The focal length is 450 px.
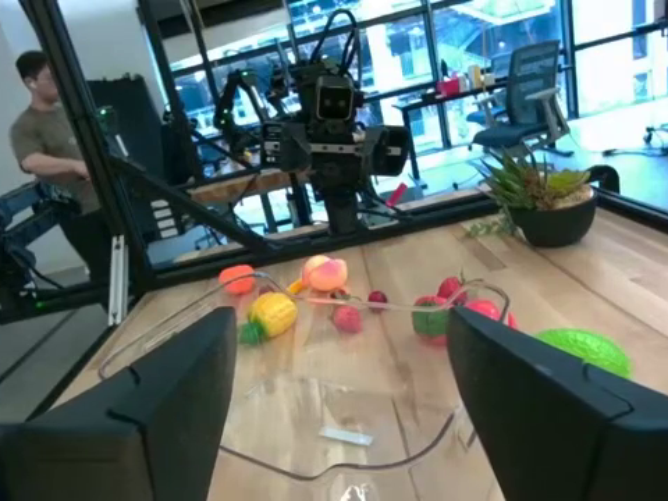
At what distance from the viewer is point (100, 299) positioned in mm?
777

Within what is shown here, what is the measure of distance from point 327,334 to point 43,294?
60.1 centimetres

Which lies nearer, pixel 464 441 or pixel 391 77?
pixel 464 441

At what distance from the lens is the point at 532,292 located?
1.609 ft

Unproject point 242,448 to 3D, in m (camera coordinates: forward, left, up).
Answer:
(0.357, 0.073, -0.158)

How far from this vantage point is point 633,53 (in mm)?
4368

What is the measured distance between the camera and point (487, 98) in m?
4.443

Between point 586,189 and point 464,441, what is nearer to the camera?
point 464,441

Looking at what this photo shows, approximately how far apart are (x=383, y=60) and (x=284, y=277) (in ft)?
13.135

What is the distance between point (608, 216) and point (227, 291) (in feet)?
1.803

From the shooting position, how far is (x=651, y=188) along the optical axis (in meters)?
3.442

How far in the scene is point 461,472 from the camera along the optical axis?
11.68 inches

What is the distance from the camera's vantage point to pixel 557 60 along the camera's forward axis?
13.251 ft

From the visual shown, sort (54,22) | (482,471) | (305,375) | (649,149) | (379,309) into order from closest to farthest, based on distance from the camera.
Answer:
(482,471) < (305,375) < (379,309) < (54,22) < (649,149)

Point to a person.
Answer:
(50,132)

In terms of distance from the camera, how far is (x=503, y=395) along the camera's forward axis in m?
0.090

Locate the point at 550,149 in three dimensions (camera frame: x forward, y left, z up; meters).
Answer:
(4.245, -1.977, 0.926)

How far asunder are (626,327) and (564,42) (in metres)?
4.771
